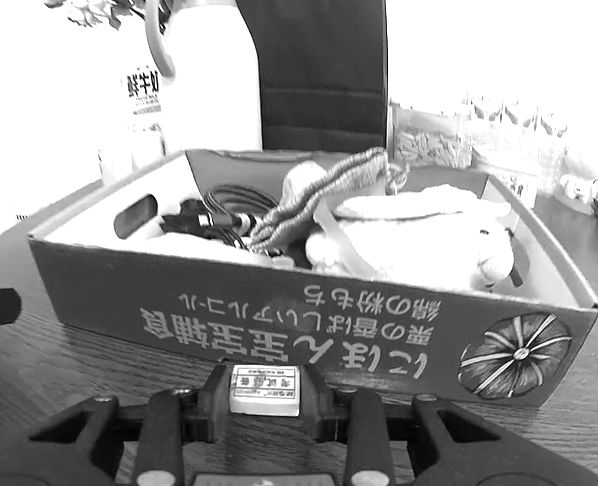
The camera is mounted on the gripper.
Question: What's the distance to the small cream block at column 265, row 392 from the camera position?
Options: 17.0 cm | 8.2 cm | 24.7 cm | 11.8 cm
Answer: 11.8 cm

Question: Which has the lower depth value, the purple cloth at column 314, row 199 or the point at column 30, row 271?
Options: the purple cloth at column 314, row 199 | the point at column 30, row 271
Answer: the purple cloth at column 314, row 199

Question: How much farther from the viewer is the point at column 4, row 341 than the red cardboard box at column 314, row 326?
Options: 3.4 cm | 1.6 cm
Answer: 3.4 cm

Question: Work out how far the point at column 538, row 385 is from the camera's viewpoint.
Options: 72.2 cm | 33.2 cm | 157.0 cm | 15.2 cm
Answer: 15.2 cm

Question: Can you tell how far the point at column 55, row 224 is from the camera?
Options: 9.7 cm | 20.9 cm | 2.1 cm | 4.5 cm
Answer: 20.9 cm

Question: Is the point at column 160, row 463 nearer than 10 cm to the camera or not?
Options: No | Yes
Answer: Yes

